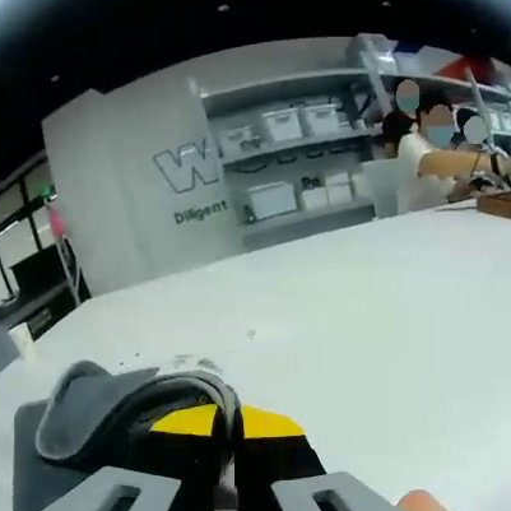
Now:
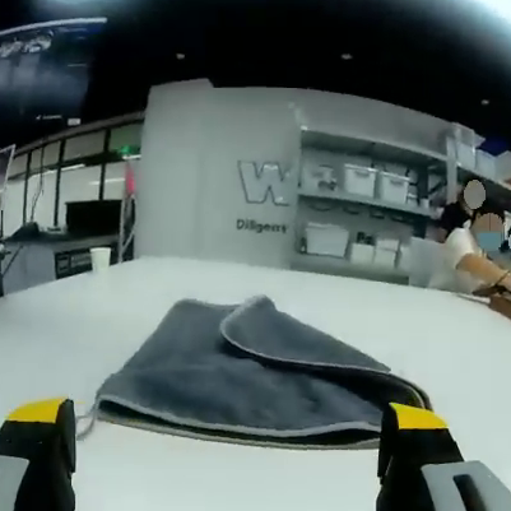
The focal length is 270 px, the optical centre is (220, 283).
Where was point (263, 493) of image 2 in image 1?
out of view
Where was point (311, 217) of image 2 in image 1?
[247, 182]
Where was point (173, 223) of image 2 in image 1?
[114, 245]
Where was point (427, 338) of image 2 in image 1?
[436, 305]
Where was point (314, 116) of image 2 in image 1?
[211, 81]
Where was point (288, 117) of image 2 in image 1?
[186, 93]
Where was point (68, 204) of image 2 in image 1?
[12, 268]
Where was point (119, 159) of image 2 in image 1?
[41, 205]
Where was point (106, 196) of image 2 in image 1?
[44, 245]
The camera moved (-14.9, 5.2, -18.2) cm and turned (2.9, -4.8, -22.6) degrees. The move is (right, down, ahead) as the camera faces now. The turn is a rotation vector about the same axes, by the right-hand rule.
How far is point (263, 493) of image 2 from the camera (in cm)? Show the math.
In image 1: out of view, so can't triangulate
Estimated depth: about 15.8 cm
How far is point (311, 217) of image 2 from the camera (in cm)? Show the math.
In image 1: (247, 182)
Lens distortion: too large to triangulate
Estimated depth: about 263.6 cm
